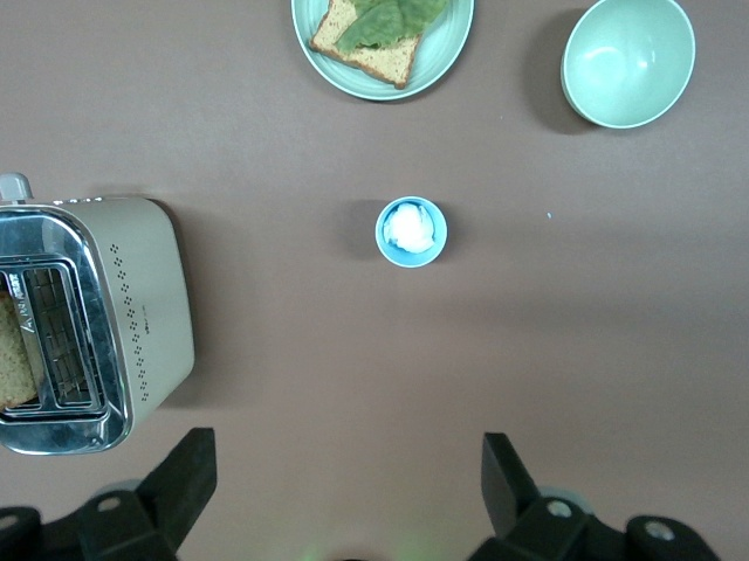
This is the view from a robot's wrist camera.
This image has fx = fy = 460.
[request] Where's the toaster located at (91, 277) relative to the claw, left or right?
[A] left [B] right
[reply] [A]
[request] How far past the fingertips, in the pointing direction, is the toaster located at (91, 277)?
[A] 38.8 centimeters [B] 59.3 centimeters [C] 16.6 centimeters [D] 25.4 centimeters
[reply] [D]
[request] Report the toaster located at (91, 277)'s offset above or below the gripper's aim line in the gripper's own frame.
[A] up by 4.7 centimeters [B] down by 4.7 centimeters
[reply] [A]
